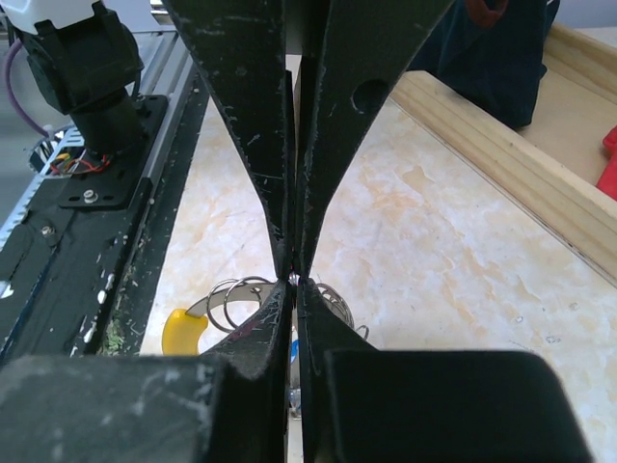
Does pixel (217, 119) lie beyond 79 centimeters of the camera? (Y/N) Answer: N
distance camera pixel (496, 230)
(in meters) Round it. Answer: 0.34 meters
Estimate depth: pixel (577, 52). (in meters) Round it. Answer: 0.47 meters
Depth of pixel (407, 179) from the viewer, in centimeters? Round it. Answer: 39 centimeters
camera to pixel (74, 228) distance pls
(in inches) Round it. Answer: 14 inches
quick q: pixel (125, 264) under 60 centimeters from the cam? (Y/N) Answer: Y
